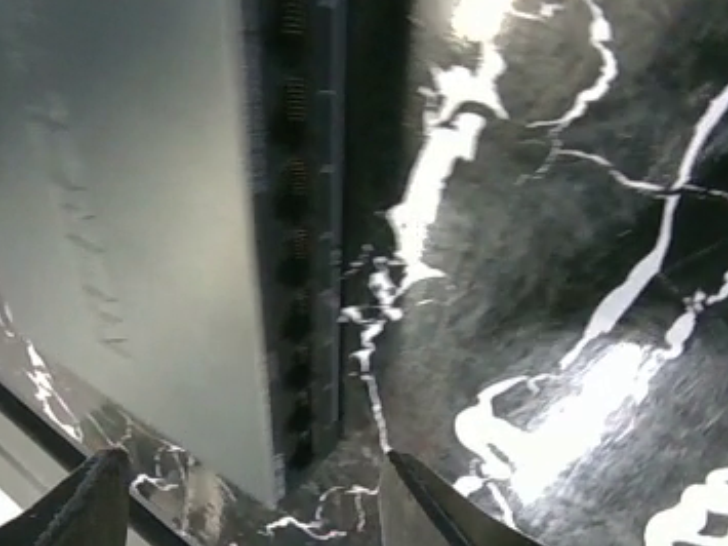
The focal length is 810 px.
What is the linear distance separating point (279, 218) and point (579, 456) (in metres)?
0.071

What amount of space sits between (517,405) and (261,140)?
7.0 centimetres

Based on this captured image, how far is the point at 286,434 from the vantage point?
170 mm

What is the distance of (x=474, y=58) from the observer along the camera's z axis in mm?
120

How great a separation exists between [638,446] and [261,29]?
0.303 ft

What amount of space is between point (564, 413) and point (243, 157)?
0.242 feet

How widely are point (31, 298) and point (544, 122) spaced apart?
0.141 m

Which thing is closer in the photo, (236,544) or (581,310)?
(581,310)

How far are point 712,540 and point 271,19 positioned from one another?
114mm

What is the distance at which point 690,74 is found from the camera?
0.342ft

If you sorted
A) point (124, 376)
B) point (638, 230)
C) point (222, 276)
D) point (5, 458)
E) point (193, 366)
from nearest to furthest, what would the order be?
point (638, 230) < point (222, 276) < point (193, 366) < point (124, 376) < point (5, 458)

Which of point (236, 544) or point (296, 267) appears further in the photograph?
point (236, 544)

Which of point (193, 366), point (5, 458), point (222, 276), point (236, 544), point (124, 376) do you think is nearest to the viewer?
point (222, 276)

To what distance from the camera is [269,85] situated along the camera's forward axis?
4.69 inches

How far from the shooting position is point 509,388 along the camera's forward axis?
153 mm

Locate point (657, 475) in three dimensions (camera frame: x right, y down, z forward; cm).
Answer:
(5.0, 3.5, 14.3)

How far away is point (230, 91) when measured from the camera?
0.115 metres

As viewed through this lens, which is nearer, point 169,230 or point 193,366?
point 169,230

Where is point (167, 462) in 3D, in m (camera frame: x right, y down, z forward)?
(-0.071, 0.069, 0.281)

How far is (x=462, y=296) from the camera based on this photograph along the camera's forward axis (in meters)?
0.147

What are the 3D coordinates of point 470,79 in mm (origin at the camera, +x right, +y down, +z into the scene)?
(15, -27, 122)

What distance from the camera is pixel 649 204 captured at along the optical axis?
11.6cm

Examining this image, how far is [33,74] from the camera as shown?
14.1cm
